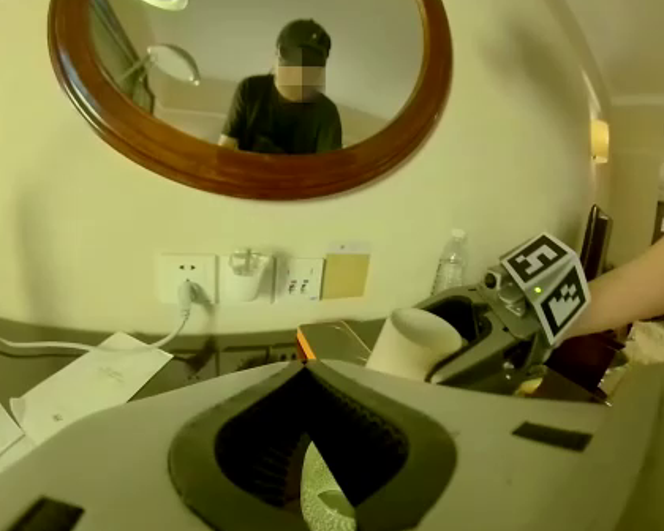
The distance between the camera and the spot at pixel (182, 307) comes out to 323 millimetres.
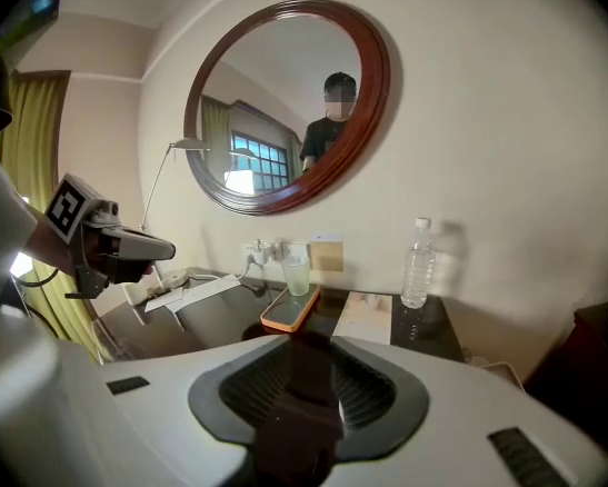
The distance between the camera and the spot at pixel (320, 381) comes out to 230 millimetres.
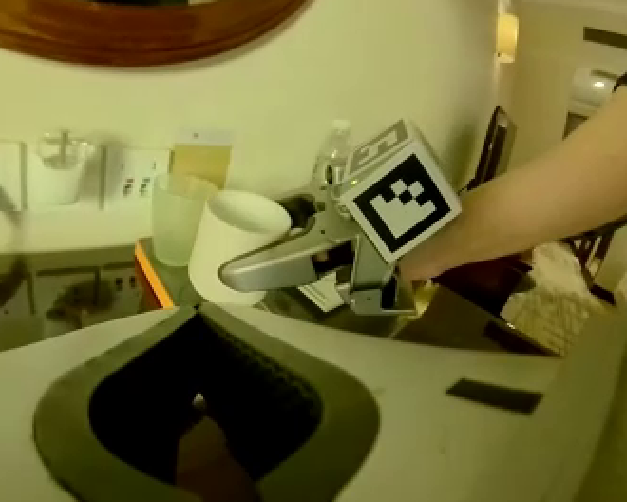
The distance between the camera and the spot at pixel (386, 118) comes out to 746 millimetres.
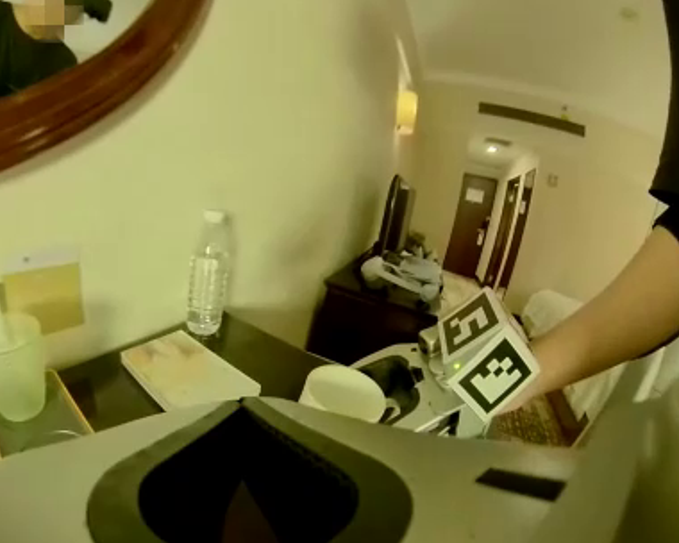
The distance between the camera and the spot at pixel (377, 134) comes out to 1530 millimetres.
